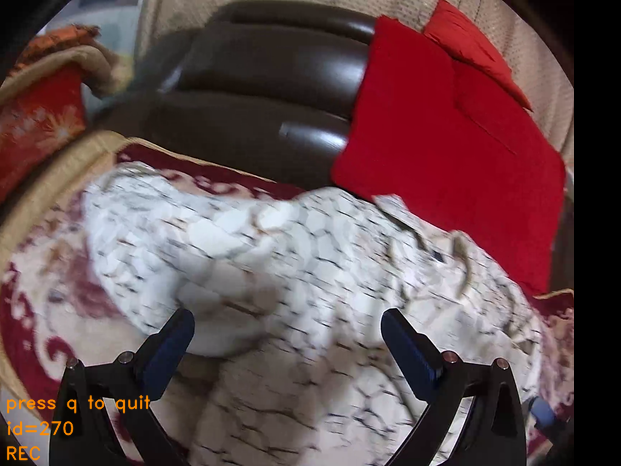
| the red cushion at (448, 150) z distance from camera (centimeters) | 36.6 |
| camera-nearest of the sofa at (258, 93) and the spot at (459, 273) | spot at (459, 273) |
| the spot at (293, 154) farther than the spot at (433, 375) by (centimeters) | 36.2 |
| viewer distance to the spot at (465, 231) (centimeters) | 40.3 |
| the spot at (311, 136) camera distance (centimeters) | 41.7 |
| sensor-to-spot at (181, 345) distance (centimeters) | 9.1 |
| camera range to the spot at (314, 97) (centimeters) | 40.5 |
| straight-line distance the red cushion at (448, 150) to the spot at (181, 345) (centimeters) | 57.0 |
